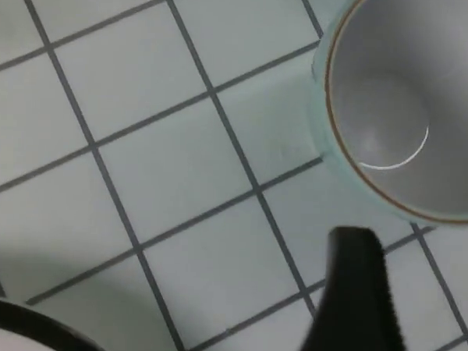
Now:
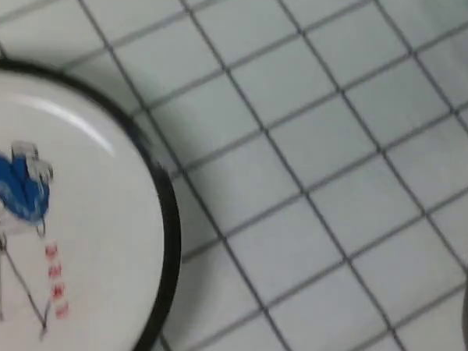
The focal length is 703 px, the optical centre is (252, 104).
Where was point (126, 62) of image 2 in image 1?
[160, 274]
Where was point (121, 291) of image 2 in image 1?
out of view
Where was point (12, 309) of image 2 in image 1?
out of view
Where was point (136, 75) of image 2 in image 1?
[174, 297]
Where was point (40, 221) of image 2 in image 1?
out of view
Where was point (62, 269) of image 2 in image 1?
out of view
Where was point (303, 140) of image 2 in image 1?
out of view
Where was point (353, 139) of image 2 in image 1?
out of view
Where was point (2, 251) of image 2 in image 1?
out of view
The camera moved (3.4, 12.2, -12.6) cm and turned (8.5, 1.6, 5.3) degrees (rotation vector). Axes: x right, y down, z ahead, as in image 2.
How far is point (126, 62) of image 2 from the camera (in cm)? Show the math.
In image 1: (160, 274)
Lens distortion: small
Corrected for the turn = (160, 274) rotated by (-8.5, -1.6, -5.3) degrees = (157, 399)
Parallax in y = 399 − 62 = 337 px
Pixels from centre = 399 − 104 = 295 px
Depth = (focal length × move down − pixels from centre × move ahead) / parallax = (703 × 12.2 − 295 × (-12.6)) / 337 = (8576.6 − (-3717)) / 337 = 12293.6 / 337 = 36.5 cm
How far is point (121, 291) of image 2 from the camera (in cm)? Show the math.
In image 1: out of view, so can't triangulate
Estimated depth ≈ 32.0 cm
